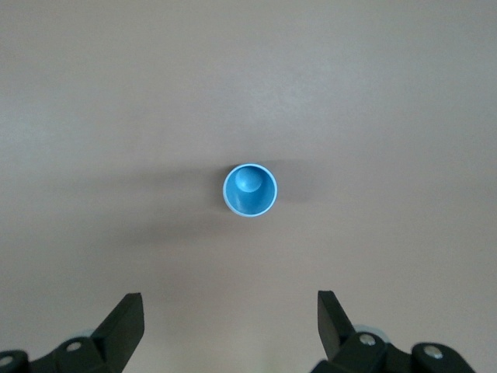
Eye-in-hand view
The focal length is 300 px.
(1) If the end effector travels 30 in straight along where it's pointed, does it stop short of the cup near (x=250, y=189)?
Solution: nope
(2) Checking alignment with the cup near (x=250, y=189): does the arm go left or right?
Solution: right
